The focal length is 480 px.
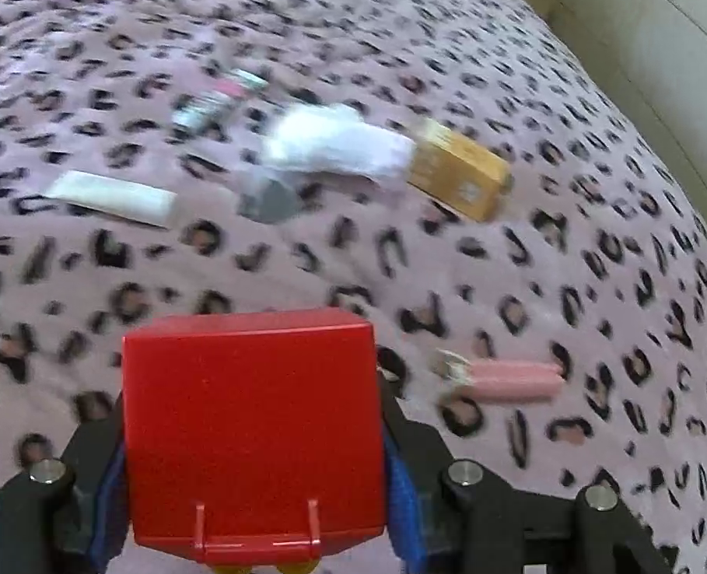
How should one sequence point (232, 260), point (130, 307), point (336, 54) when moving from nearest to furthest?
point (130, 307) → point (232, 260) → point (336, 54)

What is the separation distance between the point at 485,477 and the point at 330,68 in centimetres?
53.2

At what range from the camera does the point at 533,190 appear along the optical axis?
449 mm

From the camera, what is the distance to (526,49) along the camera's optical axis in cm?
68.0

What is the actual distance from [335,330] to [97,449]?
0.052 m

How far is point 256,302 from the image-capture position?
1.108ft

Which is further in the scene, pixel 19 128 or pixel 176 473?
pixel 19 128

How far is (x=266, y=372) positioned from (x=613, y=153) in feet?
1.960

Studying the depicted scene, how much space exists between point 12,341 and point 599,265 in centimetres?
50.4

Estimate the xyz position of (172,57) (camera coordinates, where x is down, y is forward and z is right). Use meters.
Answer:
(-0.262, 0.473, -0.199)

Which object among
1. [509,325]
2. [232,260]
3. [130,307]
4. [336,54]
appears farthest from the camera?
[336,54]

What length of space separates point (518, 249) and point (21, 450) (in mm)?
415

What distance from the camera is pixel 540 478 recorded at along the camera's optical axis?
311mm

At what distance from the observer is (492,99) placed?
54.0 centimetres

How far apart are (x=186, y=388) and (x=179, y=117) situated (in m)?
0.405

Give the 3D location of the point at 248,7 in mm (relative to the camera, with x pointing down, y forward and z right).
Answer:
(-391, 578, -132)

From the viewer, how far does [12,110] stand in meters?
0.387

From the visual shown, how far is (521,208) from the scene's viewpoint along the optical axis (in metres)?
0.432

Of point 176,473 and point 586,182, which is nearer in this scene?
point 176,473

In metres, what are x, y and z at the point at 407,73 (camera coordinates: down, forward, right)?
(-0.256, 0.542, 0.075)

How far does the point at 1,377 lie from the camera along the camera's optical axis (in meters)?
0.264

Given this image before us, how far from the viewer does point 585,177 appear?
19.10 inches
